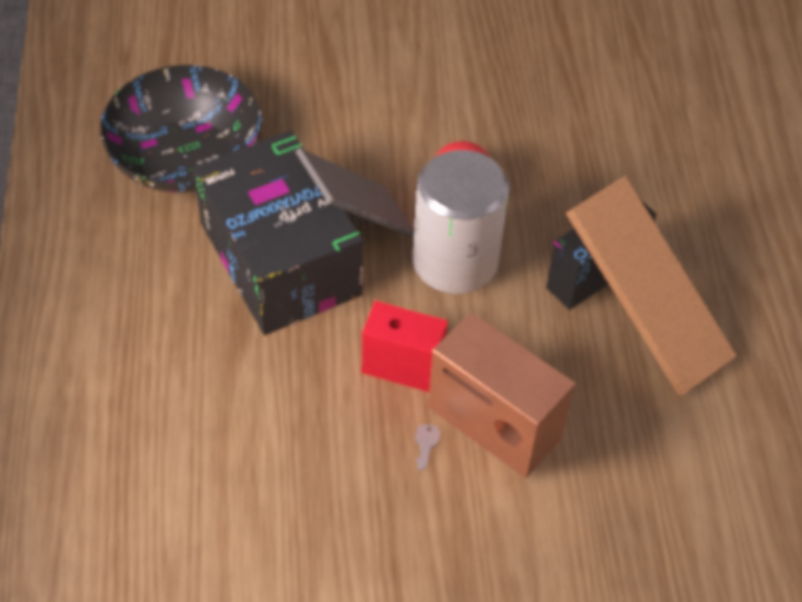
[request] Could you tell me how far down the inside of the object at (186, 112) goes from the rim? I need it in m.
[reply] 0.042 m.
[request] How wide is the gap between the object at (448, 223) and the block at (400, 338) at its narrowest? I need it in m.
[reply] 0.065 m.
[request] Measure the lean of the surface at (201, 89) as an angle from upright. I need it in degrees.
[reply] 35°.
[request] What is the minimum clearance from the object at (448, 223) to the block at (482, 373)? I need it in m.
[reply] 0.076 m.
